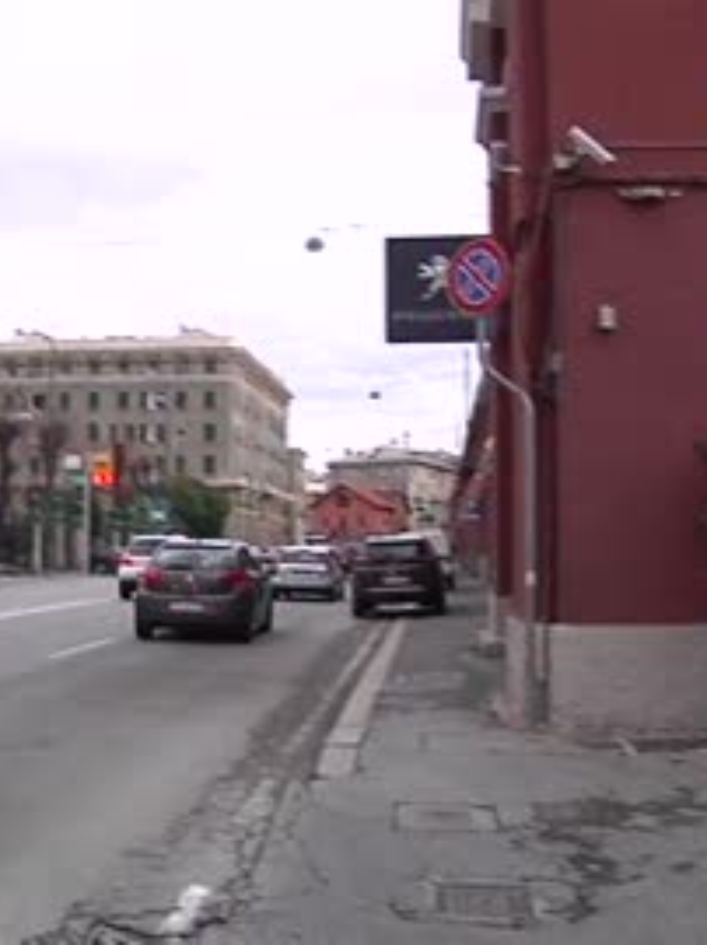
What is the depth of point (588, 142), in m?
12.77
